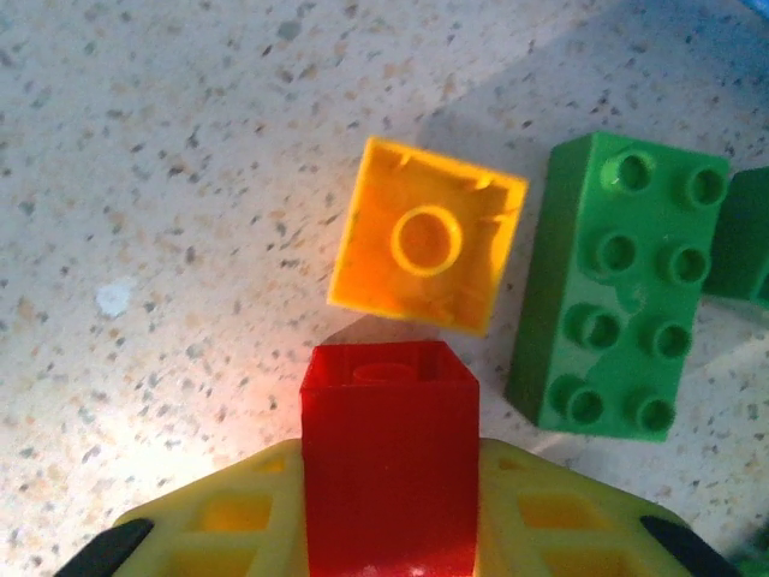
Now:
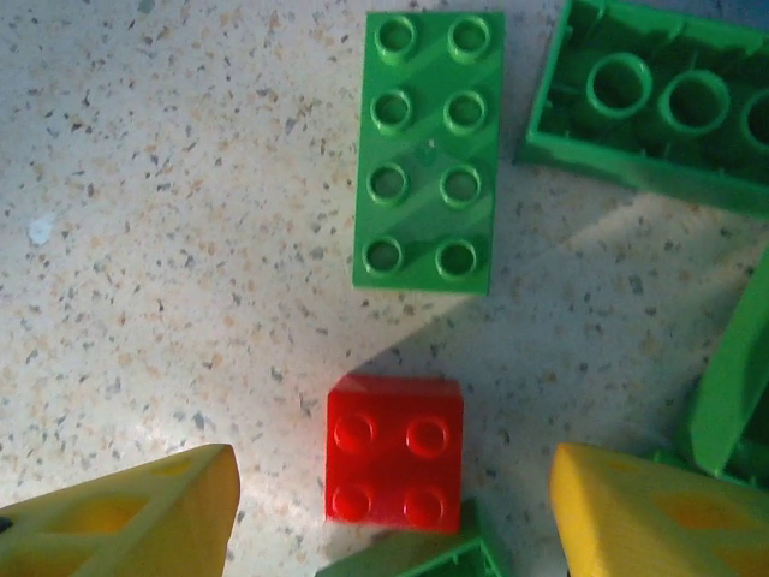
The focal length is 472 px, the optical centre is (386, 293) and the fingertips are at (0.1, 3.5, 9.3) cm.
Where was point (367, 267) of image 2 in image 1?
[563, 414]
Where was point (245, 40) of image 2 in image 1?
[412, 101]
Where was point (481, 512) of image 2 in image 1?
out of view
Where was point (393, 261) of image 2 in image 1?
[592, 411]
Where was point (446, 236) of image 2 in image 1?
[645, 387]
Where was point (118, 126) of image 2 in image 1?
[235, 180]
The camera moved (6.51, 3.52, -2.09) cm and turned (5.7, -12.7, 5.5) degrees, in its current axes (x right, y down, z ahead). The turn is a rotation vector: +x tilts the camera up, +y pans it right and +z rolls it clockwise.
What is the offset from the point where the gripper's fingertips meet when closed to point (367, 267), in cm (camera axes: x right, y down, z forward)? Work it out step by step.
Same point in image 1: (563, 414)
Lens distortion: small
With the camera's turn undone = (563, 414) rotated by (-5.7, 12.7, -5.5) degrees = (720, 458)
Shift in x = 720 - 367 = 353 px
Pixels from centre = 720 - 386 = 334 px
Depth = (focal length · move right - pixels from centre · move ahead) / shift = (472 · 6.51 - 334 · (-2.09)) / 353 = (3072.72 - (-698.06)) / 353 = 3770.78 / 353 = 10.7 cm
Right of the camera = (x - centre x) · depth / focal length = (367 - 386) · 10.7 / 472 = -0.4 cm
Down from the camera = (y - centre y) · depth / focal length = (267 - 293) · 10.7 / 472 = -0.6 cm
Offset = (right, down, depth) - fingertips = (-0.4, -0.6, 10.7) - (0.1, 3.5, 9.3) = (-0.5, -4.1, 1.4) cm
Between the fingers? no
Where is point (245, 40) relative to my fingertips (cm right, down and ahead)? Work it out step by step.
Same point in image 1: (412, 101)
Lens distortion: small
With the camera's turn undone = (412, 101) rotated by (-5.7, 12.7, -5.5) degrees = (500, 142)
Shift in x = 500 - 245 = 255 px
Pixels from centre = 500 - 386 = 114 px
Depth = (focal length · move right - pixels from centre · move ahead) / shift = (472 · 6.51 - 114 · (-2.09)) / 255 = (3072.72 - (-238.26)) / 255 = 3310.98 / 255 = 13.0 cm
Right of the camera = (x - centre x) · depth / focal length = (245 - 386) · 13.0 / 472 = -3.9 cm
Down from the camera = (y - centre y) · depth / focal length = (40 - 293) · 13.0 / 472 = -7.0 cm
Offset = (right, down, depth) - fingertips = (-3.9, -7.0, 13.0) - (0.1, 3.5, 9.3) = (-4.0, -10.5, 3.7) cm
Between the fingers? no
